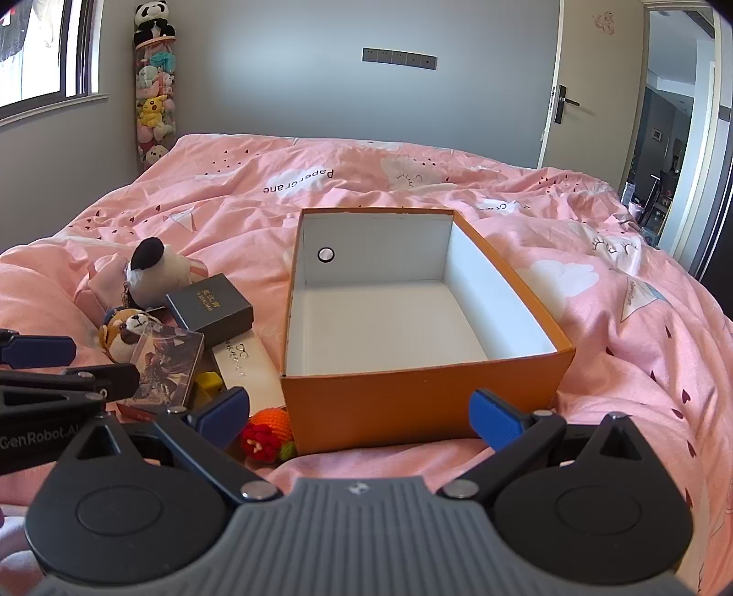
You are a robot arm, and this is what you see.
Q1. What distance is pixel [241, 383] from the camera at?
A1. about 309mm

Q2. Figure out whether pixel [631, 306] or pixel [315, 162] is nearer the camera.
A2. pixel [631, 306]

Q3. How do pixel [540, 273] and pixel [501, 179] compare, which is closer to the camera?
A3. pixel [540, 273]

Q4. Looking at this photo, is pixel [324, 41] farther from the camera than pixel [499, 305]? Yes or no?
A4. yes

Q5. How far are pixel [501, 179] and pixel [540, 273] from each other?
A5. about 839mm

Q6. What is the Euclidean distance between pixel [324, 41] and pixel [241, 383]?
A6. about 2046mm

